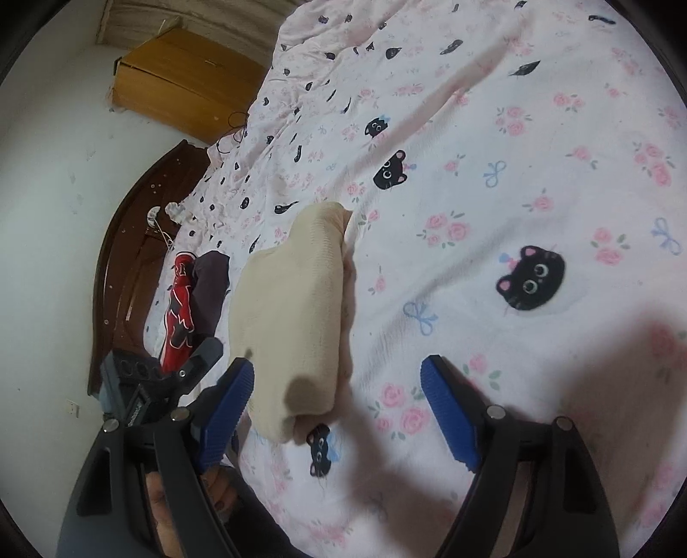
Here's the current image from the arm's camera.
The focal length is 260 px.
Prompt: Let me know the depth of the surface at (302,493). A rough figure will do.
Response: 13 cm

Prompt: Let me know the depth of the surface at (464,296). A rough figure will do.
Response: 11 cm

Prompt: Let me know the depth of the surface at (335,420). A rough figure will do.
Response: 14 cm

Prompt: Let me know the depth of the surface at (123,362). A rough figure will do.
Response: 20 cm

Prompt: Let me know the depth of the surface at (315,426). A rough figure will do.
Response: 14 cm

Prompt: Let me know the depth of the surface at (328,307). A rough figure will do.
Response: 16 cm

